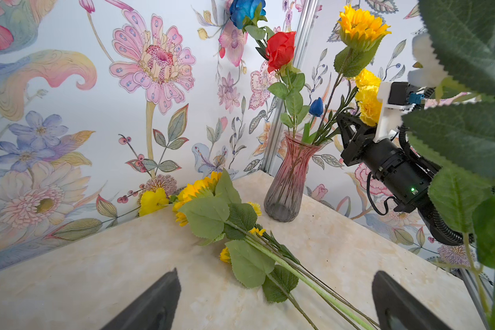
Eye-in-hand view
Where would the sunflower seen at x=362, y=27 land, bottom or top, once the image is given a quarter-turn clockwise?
Bottom.
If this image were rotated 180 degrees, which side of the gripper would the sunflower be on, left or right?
Left.
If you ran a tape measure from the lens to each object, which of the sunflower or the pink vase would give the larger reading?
The pink vase.
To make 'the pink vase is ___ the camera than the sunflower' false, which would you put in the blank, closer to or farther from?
Closer to.
